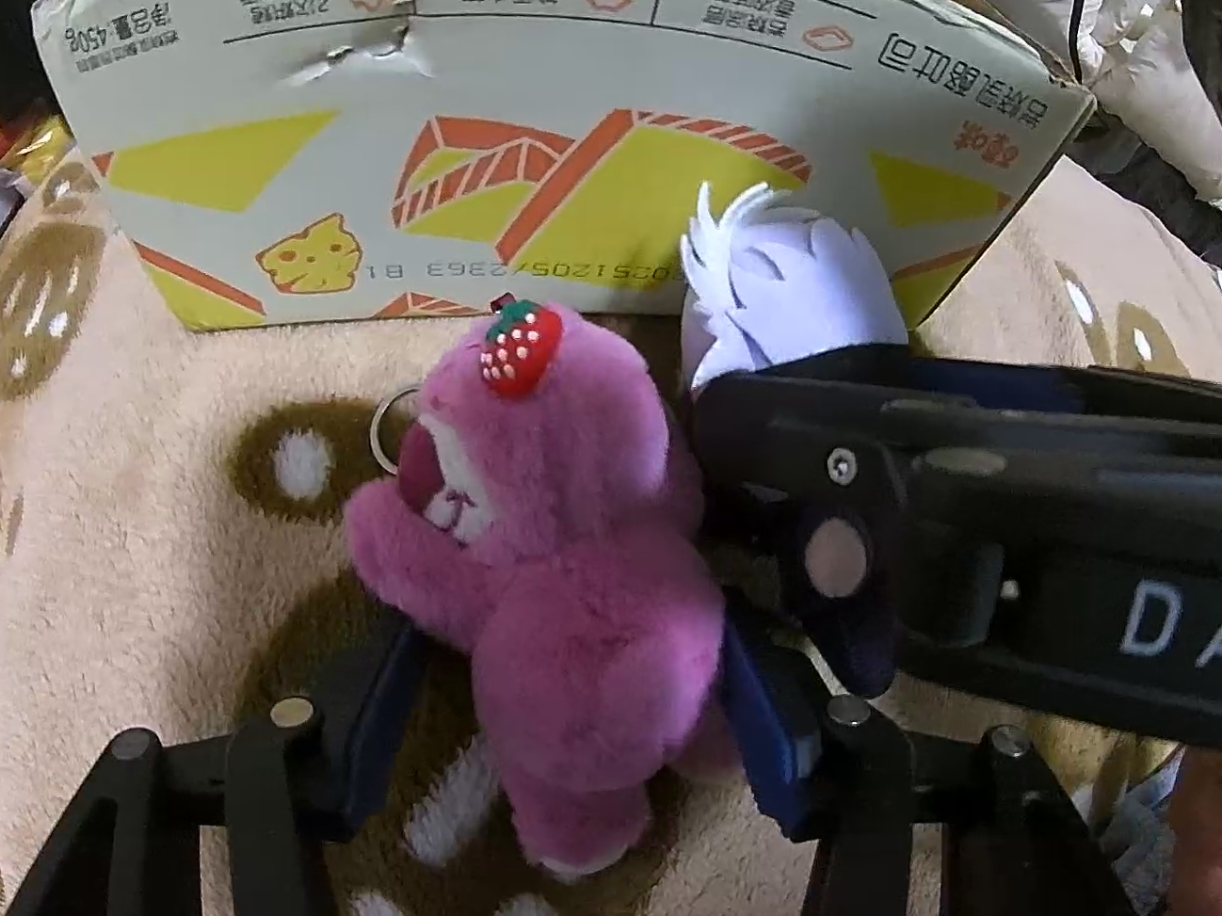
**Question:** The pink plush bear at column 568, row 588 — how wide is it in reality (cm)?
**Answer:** Just about 5.3 centimetres.

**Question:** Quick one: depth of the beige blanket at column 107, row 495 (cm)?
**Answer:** I'd say 12.9 centimetres.

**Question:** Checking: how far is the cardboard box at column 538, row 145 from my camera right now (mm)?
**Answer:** It's roughly 106 millimetres from the lens.

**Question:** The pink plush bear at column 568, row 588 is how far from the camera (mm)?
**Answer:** Somewhere near 92 millimetres.

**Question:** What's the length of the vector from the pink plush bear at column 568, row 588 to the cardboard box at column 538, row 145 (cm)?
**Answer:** approx 8.5 centimetres

